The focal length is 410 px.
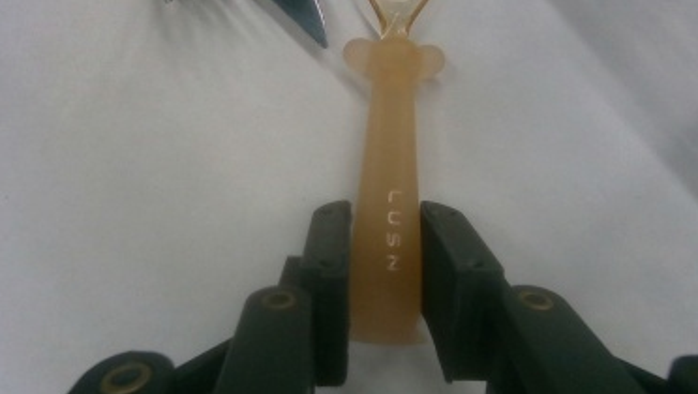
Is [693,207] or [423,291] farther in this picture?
[693,207]

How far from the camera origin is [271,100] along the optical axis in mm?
118

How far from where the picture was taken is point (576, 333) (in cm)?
6.1

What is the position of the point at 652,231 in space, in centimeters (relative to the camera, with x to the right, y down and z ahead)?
(8.5, 1.0, 11.3)

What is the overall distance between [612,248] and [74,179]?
152 mm

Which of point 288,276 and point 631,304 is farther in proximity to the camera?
point 631,304

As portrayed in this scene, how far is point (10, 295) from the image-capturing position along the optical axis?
0.11m

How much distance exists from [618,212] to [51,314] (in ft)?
0.52

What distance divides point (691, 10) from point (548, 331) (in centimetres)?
12.2

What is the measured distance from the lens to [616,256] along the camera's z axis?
0.11 meters

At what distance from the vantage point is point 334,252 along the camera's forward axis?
0.253 ft

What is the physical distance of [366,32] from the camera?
0.12 m

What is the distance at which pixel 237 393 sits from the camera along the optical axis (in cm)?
4.9

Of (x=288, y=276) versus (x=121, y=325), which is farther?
(x=121, y=325)

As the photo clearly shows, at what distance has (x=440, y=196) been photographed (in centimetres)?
11.4

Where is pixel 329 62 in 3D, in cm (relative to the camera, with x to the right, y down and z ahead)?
(-0.6, -3.9, 12.0)

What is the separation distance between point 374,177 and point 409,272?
0.072 ft

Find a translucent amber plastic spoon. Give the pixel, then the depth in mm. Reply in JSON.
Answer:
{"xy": [389, 169], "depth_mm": 89}
